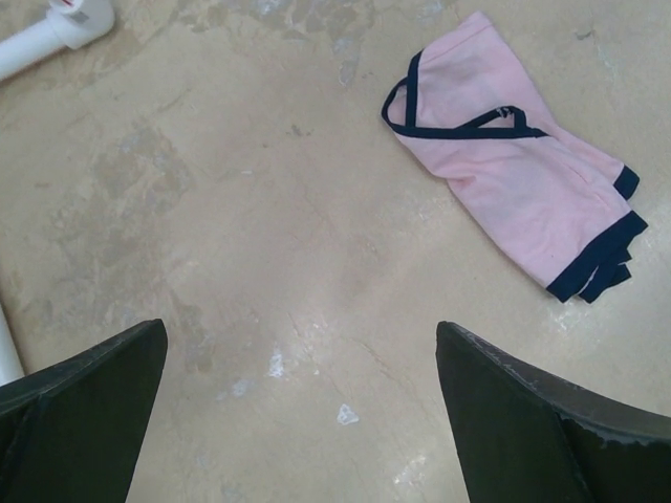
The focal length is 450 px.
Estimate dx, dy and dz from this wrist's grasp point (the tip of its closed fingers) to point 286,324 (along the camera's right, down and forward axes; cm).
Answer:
(-2.8, 3.5, 22.3)

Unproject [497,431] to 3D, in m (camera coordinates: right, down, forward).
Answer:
(0.034, 0.038, 0.097)

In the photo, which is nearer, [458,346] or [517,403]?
[517,403]

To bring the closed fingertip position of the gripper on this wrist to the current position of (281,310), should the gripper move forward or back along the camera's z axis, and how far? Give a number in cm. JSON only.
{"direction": "forward", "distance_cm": 22.3}

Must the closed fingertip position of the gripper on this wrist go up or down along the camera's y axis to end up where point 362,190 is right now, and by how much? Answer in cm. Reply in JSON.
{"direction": "up", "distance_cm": 7.4}

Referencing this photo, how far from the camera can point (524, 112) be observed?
330 millimetres

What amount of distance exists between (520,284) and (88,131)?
0.387 metres

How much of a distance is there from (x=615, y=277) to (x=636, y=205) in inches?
2.25

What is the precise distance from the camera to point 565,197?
325 mm

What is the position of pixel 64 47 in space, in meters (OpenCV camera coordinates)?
(-0.237, -0.178, 0.384)

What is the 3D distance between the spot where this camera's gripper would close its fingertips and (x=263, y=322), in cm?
23.3

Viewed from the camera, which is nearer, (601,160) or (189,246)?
(601,160)

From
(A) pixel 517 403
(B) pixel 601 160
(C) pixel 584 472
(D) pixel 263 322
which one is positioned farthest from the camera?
(D) pixel 263 322

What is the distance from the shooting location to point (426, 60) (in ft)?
1.104

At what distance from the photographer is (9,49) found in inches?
14.66

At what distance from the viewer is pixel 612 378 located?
0.339 m

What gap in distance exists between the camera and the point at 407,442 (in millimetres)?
358

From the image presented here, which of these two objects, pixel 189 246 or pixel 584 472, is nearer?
pixel 584 472

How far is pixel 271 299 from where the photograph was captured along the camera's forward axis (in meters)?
0.372

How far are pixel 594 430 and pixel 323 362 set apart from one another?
0.312 meters

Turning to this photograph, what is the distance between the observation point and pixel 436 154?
0.339 m

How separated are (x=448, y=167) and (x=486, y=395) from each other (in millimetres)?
261

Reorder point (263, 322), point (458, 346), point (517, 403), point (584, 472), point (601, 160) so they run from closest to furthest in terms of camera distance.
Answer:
point (584, 472)
point (517, 403)
point (458, 346)
point (601, 160)
point (263, 322)

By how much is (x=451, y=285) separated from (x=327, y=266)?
0.098m

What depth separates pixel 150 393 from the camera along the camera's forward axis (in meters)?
0.133

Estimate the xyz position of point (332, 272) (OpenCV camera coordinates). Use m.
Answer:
(-0.003, 0.017, 0.366)
